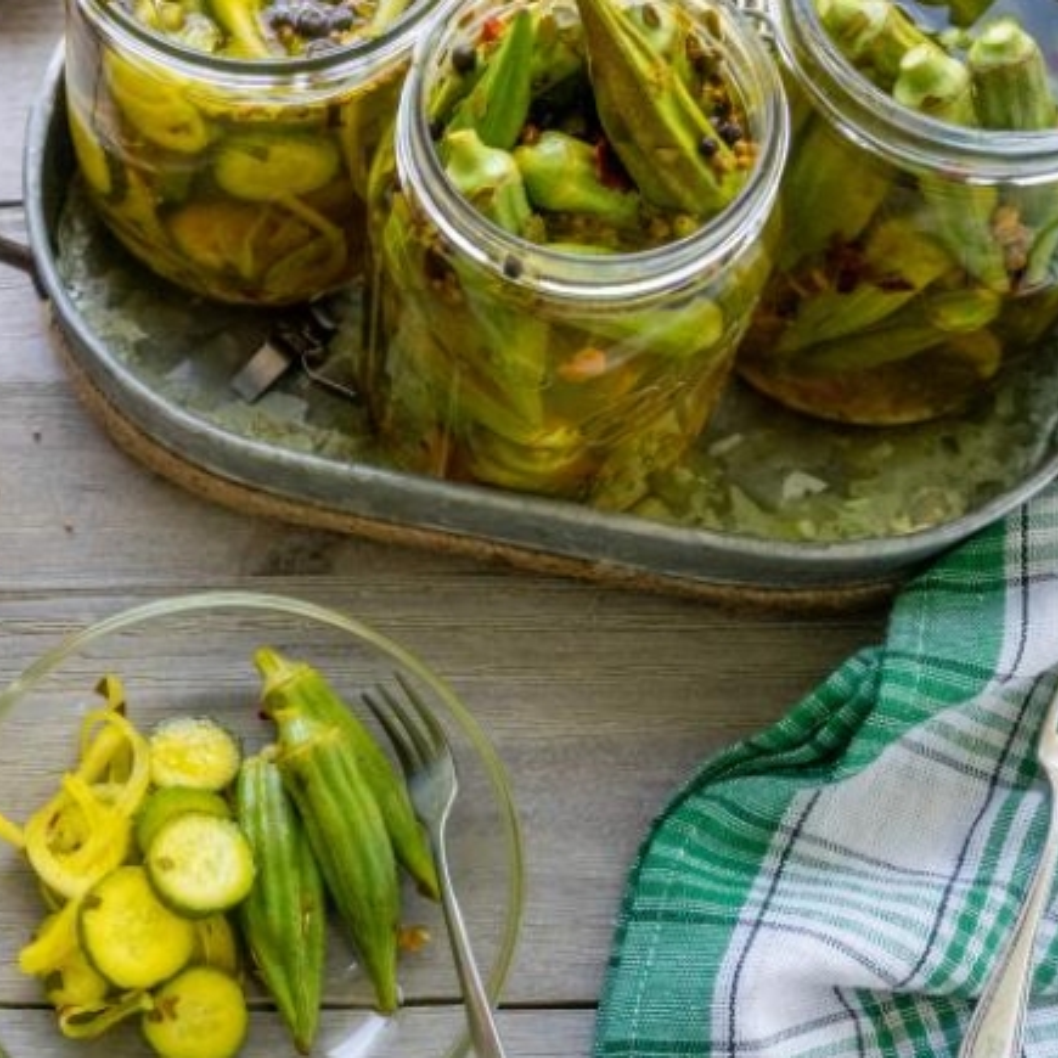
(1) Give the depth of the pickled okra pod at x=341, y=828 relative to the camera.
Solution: 72.1 cm
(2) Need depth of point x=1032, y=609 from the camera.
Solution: 73.9 cm
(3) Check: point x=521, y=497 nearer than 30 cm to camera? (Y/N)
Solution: N
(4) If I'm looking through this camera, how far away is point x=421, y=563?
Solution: 77.3 cm
